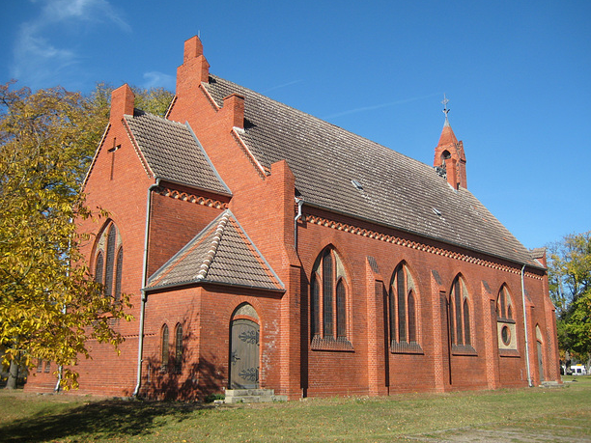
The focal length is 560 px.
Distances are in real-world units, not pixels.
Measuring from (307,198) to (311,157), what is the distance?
15.2ft

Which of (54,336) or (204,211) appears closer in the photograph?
(54,336)

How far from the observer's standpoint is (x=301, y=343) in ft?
65.9

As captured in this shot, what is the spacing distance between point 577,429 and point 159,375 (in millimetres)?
12172

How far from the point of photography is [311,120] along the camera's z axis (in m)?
30.6

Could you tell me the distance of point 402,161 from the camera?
35941 mm

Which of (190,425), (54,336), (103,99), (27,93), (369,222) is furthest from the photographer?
(103,99)

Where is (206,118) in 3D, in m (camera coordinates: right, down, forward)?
(-3.92, -4.54, 24.57)

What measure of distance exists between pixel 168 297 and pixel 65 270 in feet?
24.2

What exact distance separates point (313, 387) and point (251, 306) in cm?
393

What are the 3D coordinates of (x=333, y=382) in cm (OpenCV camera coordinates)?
(142, 601, 2087)

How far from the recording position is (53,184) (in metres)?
28.1

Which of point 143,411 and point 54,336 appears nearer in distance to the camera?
point 54,336

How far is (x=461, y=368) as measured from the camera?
28596 millimetres

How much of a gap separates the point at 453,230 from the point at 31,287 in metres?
25.0

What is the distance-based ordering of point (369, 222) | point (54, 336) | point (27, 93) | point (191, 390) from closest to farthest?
point (54, 336) → point (191, 390) → point (369, 222) → point (27, 93)

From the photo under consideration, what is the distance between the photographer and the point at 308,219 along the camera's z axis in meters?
21.6

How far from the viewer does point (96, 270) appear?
22.8 metres

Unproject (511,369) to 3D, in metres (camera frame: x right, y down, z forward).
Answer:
(12.63, 8.64, 32.71)

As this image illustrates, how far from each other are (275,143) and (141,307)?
9.39 meters

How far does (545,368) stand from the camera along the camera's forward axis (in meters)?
36.6

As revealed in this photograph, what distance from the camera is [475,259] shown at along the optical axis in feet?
104

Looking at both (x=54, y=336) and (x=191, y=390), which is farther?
(x=191, y=390)
